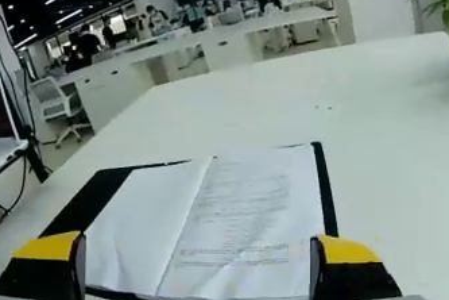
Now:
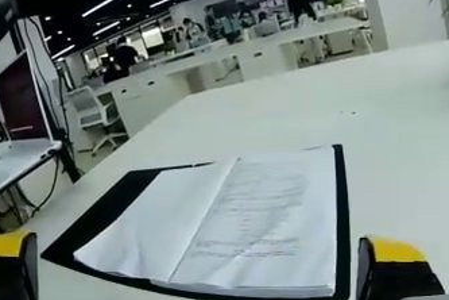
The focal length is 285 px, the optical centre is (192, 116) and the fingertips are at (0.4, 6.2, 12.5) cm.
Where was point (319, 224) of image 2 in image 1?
[308, 229]
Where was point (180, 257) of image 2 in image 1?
[164, 267]
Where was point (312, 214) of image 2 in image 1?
[299, 218]
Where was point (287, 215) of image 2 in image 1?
[274, 219]
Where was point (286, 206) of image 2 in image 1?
[272, 209]
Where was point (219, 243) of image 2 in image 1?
[204, 252]
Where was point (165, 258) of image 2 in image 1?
[148, 269]
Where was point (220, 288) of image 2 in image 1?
out of view
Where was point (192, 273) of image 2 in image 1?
[179, 285]
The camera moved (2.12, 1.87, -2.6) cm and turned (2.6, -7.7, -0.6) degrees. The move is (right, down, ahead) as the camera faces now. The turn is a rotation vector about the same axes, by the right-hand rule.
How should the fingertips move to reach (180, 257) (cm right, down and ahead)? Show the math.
Match in image 1: (164, 267)
Lens distortion: too large to triangulate
Estimated depth ≈ 32.7 cm
Right of the camera ≈ -1.6 cm
Down from the camera ≈ 17.7 cm
Offset = (right, down, depth) − fingertips = (-1.6, 17.7, 32.7) − (0.4, 6.2, 12.5) = (-2.0, 11.5, 20.2) cm
Between the fingers? no
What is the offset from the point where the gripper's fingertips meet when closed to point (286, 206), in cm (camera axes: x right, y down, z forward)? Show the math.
Match in image 1: (272, 209)
Lens distortion: too large to triangulate
Estimated depth ≈ 34.9 cm
Right of the camera ≈ 12.4 cm
Down from the camera ≈ 11.8 cm
Offset = (right, down, depth) − fingertips = (12.4, 11.8, 34.9) − (0.4, 6.2, 12.5) = (12.0, 5.6, 22.4) cm
Between the fingers? no
